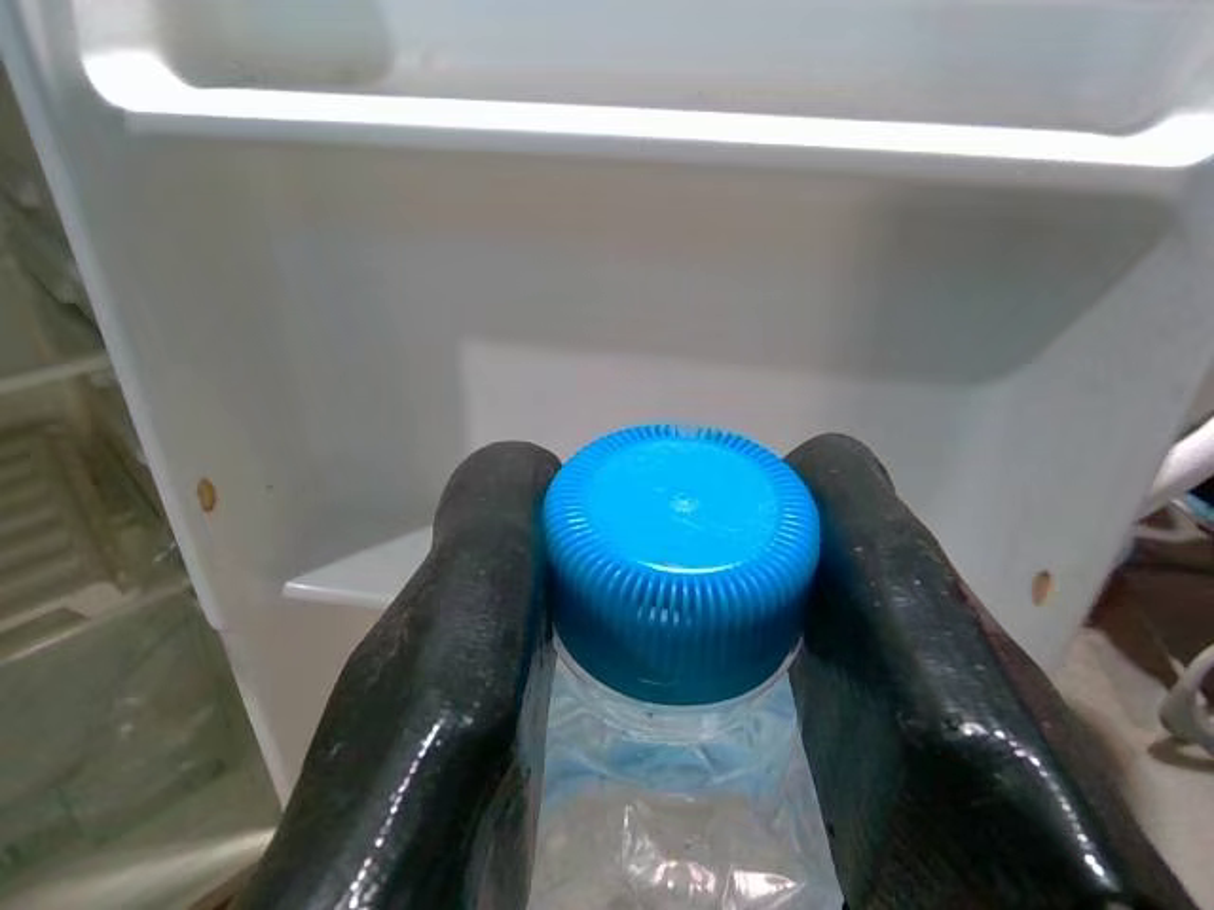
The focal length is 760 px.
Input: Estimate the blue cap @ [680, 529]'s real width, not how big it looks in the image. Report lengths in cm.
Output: 3 cm
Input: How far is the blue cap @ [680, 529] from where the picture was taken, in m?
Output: 0.08 m
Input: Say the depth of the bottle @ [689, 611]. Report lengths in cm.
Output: 7 cm
